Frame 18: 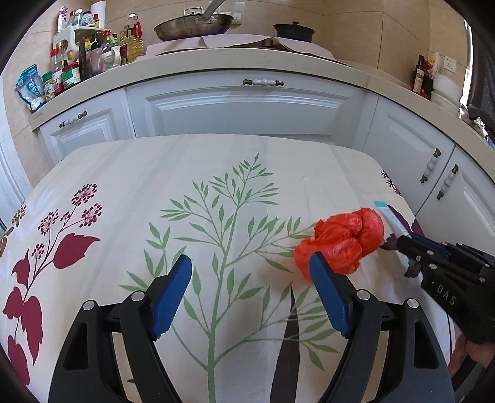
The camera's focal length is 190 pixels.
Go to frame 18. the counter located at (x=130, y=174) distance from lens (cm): 24.8
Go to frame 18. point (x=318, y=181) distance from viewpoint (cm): 24.8
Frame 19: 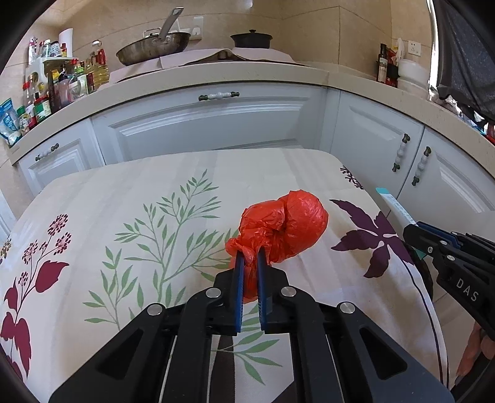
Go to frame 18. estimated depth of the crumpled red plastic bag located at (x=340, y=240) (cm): 12.7
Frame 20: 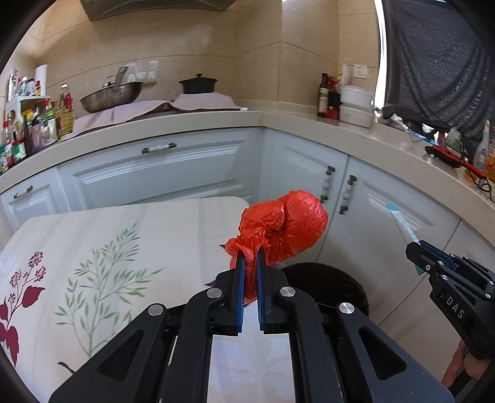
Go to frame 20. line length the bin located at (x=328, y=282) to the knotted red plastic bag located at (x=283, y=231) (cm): 47.0
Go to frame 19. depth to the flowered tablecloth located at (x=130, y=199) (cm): 24.1
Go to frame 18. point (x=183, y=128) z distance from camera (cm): 50.7
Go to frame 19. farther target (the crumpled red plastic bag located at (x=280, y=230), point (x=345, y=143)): point (x=345, y=143)
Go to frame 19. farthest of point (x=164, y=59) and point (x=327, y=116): point (x=327, y=116)
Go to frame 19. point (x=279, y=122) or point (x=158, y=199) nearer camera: point (x=158, y=199)
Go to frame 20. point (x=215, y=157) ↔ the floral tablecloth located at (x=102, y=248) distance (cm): 52.5
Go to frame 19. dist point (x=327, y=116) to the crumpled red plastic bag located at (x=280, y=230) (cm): 69.4
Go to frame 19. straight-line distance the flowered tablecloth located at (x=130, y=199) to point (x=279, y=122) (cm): 54.8
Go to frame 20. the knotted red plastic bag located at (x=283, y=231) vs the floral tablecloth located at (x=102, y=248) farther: floral tablecloth
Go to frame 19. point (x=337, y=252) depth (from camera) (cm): 17.4
